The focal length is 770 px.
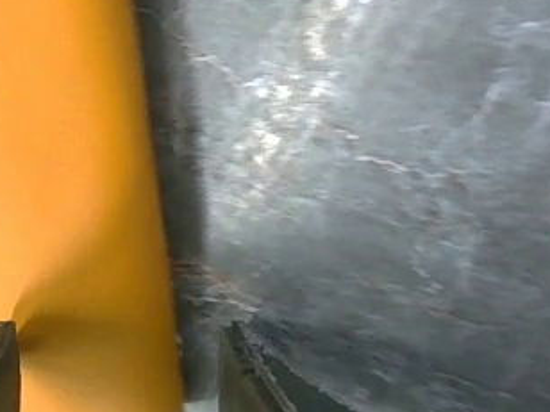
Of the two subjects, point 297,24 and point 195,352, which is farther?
point 195,352

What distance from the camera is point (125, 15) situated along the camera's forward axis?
0.138 metres

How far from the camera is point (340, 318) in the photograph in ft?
0.467

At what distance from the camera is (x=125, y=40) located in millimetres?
138

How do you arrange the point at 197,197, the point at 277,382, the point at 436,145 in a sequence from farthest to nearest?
the point at 197,197, the point at 436,145, the point at 277,382

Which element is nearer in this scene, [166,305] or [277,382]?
[277,382]

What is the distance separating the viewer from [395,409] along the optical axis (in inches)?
5.56

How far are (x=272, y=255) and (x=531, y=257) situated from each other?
0.044 metres

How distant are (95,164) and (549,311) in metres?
0.078

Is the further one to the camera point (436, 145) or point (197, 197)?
point (197, 197)

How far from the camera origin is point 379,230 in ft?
0.448

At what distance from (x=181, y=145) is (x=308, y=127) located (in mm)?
26

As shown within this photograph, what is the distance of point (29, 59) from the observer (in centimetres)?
13.2

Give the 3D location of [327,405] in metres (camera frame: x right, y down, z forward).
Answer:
(0.006, 0.026, 0.102)

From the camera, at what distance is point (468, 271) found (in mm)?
132

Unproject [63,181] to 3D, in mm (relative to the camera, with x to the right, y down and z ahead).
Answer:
(-39, -5, 137)

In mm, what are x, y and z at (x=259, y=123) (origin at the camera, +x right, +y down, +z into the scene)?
(-3, -15, 142)

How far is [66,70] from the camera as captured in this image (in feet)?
0.437

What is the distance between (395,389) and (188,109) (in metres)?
0.064

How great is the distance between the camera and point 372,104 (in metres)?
0.133

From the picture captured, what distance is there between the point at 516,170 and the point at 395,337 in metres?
0.035

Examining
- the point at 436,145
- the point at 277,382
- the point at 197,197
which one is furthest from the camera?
the point at 197,197
